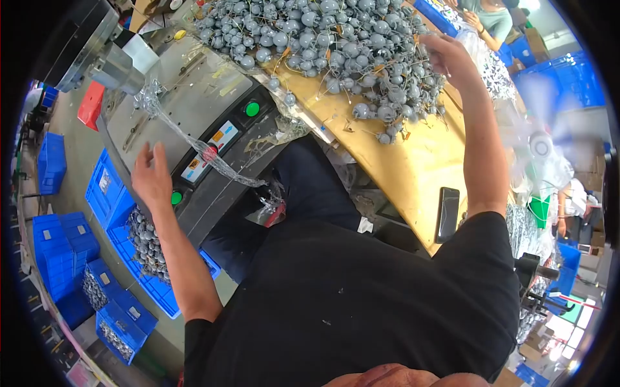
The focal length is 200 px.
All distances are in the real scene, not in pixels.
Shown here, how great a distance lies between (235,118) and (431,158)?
0.50 m

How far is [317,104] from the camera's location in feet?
1.34

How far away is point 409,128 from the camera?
43.6 cm

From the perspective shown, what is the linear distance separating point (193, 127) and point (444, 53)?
0.51 metres

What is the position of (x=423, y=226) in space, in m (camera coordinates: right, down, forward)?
(0.285, 0.067, 0.457)

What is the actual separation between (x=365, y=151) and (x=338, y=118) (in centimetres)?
9.6

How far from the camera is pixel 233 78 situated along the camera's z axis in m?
0.36

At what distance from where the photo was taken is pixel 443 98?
0.44 m

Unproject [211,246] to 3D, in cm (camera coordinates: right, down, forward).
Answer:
(-28.7, 13.0, 49.9)

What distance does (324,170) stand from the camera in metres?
0.52

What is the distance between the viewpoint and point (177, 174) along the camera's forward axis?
36.8cm

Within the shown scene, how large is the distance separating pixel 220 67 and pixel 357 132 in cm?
36.1

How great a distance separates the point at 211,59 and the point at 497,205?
2.173ft

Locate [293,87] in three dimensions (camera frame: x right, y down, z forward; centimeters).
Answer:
(-4.5, -25.8, 40.0)

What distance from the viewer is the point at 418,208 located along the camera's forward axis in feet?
1.49

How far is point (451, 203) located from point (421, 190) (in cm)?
11.5

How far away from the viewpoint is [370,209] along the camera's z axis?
1261 mm

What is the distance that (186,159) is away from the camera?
366 mm
